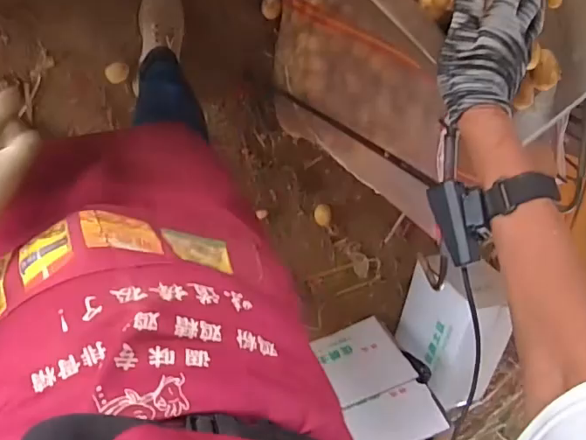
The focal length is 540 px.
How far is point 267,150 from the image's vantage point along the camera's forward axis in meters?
1.263

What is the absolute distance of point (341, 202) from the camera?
1398mm

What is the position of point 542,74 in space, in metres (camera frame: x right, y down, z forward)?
(0.288, -0.147, 0.537)

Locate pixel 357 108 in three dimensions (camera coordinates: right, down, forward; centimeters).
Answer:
(12.0, -19.2, 94.1)

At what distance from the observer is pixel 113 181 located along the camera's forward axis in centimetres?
56.7

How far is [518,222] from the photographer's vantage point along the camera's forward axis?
15.24 inches

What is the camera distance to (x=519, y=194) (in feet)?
1.285

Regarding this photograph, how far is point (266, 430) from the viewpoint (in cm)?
29.0

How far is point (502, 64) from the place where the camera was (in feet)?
1.364

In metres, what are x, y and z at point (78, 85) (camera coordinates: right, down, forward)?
(-0.439, -0.281, 1.021)

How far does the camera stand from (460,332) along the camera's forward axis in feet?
4.768

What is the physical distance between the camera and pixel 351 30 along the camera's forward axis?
91.3 centimetres
